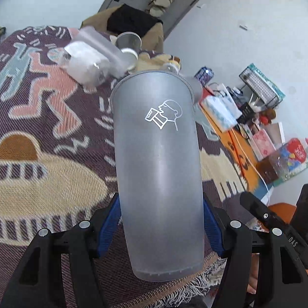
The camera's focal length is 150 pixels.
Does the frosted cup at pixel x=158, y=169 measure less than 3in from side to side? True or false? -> True
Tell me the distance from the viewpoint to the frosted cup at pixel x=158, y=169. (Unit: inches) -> 3.5
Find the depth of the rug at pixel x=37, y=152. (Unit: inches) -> 5.5
